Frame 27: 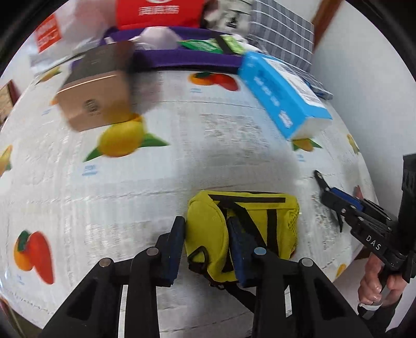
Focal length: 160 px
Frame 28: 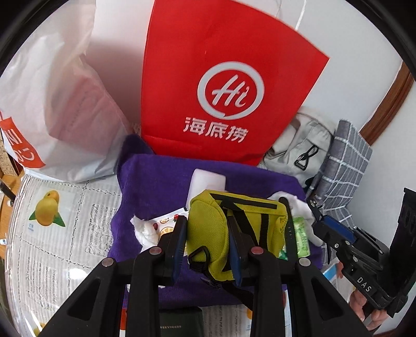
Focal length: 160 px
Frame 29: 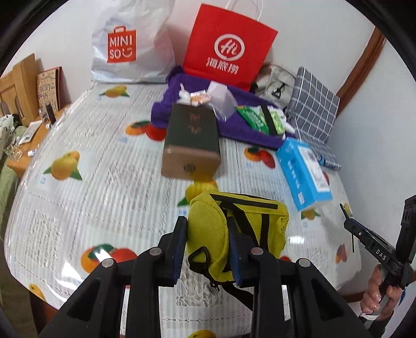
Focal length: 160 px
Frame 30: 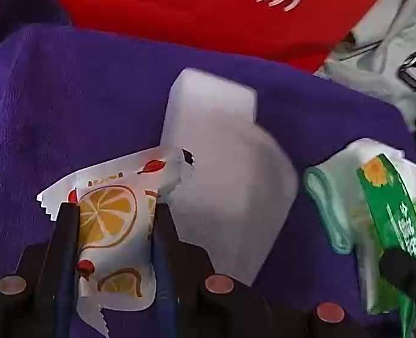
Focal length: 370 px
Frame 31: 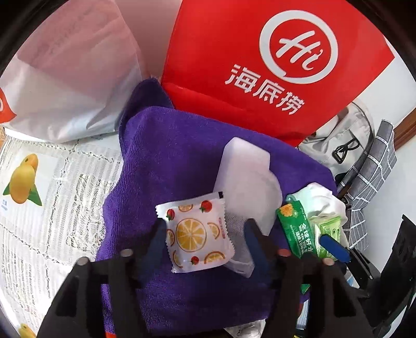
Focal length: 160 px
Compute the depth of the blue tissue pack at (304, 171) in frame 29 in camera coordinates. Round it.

0.28 m.

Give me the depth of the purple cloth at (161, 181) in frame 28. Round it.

0.23 m.

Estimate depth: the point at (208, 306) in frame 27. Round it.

0.10 m.

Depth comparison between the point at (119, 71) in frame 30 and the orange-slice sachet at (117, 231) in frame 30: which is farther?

The point at (119, 71) in frame 30.

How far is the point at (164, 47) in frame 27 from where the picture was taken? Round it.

0.22 m.

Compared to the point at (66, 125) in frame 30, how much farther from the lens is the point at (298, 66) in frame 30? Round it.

0.10 m.

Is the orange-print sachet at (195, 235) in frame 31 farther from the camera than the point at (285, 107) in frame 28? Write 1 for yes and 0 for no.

0

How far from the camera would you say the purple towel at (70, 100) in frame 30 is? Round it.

0.19 m.

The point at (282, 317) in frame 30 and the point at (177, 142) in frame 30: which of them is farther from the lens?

The point at (177, 142) in frame 30.

